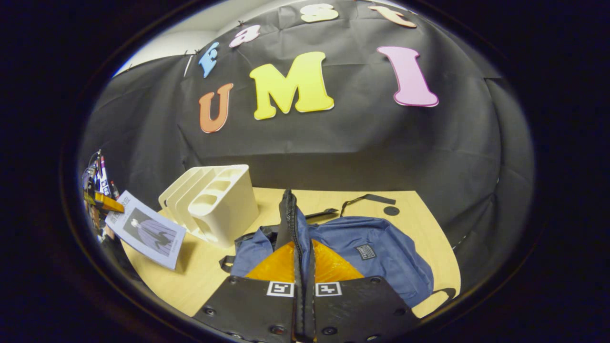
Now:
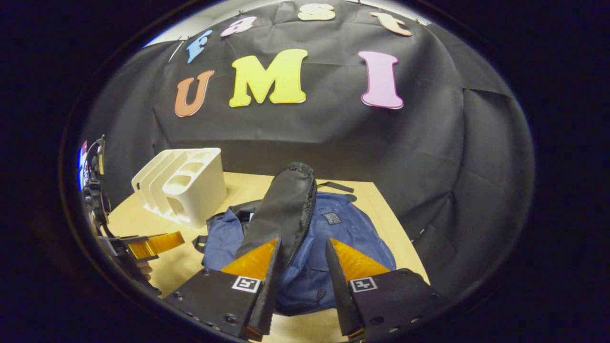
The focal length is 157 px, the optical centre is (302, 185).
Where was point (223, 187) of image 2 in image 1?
[253, 205]
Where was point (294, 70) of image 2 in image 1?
[315, 74]
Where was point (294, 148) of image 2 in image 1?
[329, 160]
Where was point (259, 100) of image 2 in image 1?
[285, 110]
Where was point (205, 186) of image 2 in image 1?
[233, 205]
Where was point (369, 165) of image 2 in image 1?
[410, 172]
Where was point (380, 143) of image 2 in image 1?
[420, 147]
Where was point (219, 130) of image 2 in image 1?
[248, 145]
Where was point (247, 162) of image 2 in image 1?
[280, 176]
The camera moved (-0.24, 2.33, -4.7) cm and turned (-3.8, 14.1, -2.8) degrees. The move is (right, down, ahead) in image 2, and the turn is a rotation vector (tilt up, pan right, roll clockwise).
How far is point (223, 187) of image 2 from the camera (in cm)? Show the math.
Same point in image 1: (253, 205)
Lens distortion: too large to triangulate
Estimated depth ≈ 49.3 cm
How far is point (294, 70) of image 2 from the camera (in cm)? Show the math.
Same point in image 1: (315, 74)
Lens distortion: too large to triangulate
Estimated depth ≈ 45.5 cm
